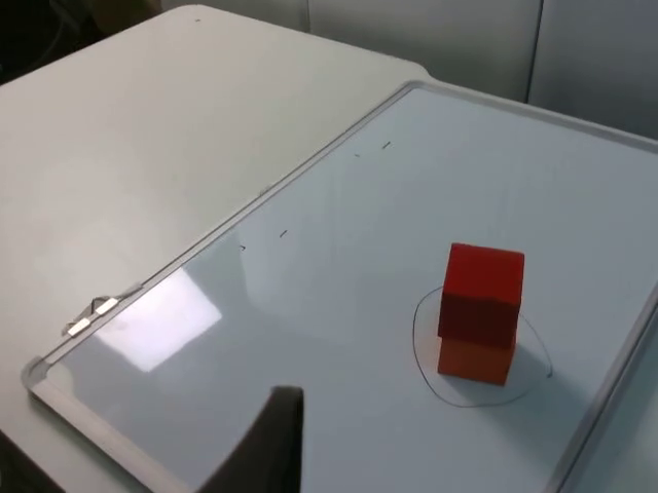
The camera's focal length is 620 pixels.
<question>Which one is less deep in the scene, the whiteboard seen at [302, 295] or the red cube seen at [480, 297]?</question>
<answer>the red cube</answer>
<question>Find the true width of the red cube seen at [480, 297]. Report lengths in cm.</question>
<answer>4.9 cm</answer>
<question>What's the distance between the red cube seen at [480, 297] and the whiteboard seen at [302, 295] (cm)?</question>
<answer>19.0 cm</answer>
